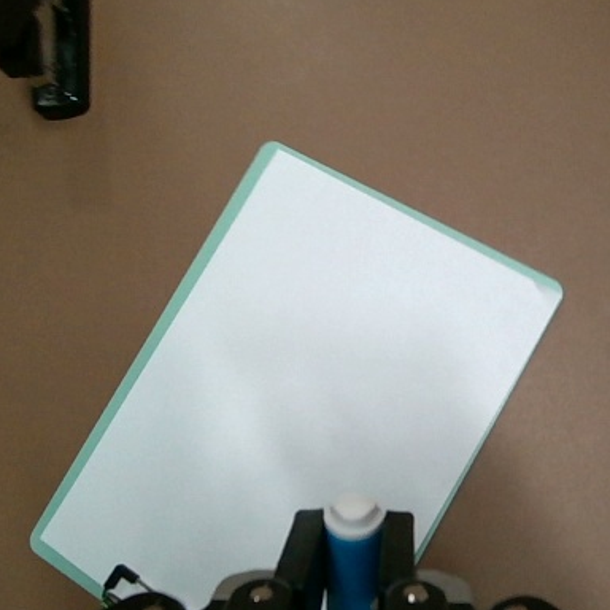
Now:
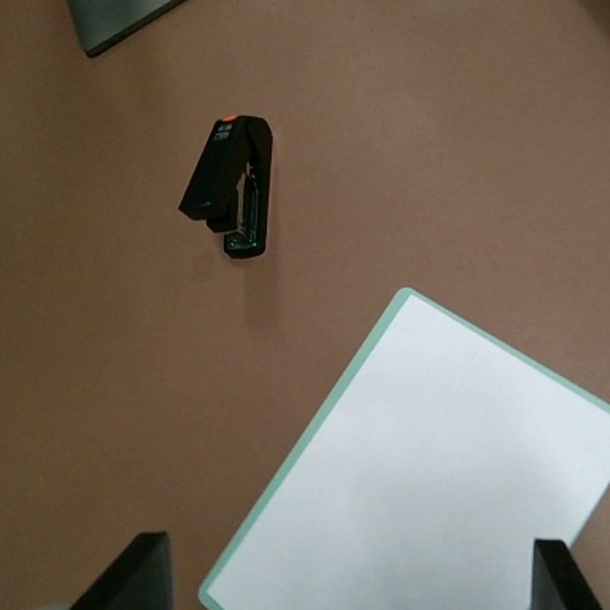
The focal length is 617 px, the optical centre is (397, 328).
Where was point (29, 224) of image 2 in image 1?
out of view
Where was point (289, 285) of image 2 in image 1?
[125, 148]
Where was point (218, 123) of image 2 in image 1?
out of view
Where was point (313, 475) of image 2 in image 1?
[168, 381]
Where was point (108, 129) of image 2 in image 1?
out of view
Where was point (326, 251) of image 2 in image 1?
[170, 103]
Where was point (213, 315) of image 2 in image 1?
[28, 192]
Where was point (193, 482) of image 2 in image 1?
[14, 403]
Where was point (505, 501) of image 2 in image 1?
[406, 390]
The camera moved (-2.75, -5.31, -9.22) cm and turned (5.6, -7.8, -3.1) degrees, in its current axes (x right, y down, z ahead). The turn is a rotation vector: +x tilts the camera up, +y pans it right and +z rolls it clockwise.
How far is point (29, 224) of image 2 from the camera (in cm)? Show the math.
Same point in image 1: out of view, so can't triangulate
Estimated depth: about 66.0 cm
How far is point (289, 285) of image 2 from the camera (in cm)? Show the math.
Same point in image 1: (125, 148)
Lens distortion: small
Corrected for the turn = (125, 148) rotated by (-5.6, 7.8, 3.1) degrees = (233, 207)
Parallax in y = 207 - 285 = -78 px
Pixels from centre = 207 - 328 = -121 px
Depth = (focal length * move down - pixels from centre * move ahead) / parallax = (617 * (-5.31) - (-121) * (-9.22)) / (-78) = (-3276.27 - 1115.62) / (-78) = -4391.89 / (-78) = 56.3 cm
